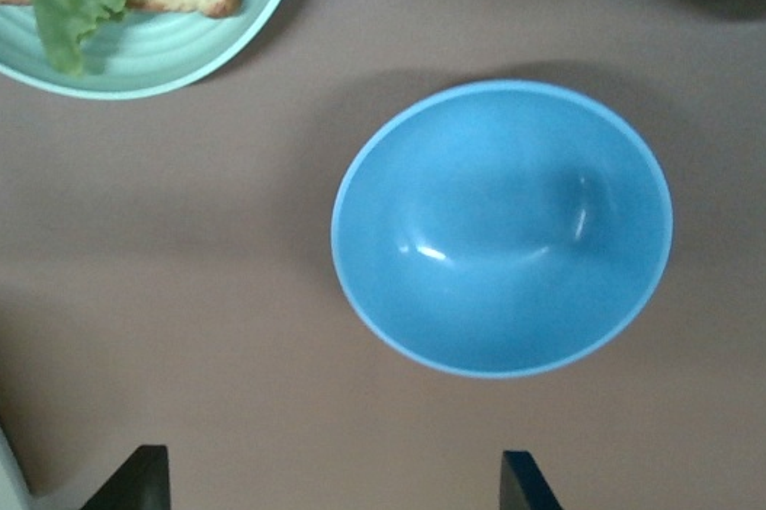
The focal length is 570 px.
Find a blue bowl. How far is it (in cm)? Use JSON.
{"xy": [503, 221], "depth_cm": 27.3}
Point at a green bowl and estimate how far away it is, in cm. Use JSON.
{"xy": [148, 54], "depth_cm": 24.7}
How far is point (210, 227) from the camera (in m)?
0.30
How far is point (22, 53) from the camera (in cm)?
24.6
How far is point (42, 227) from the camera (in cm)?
31.3
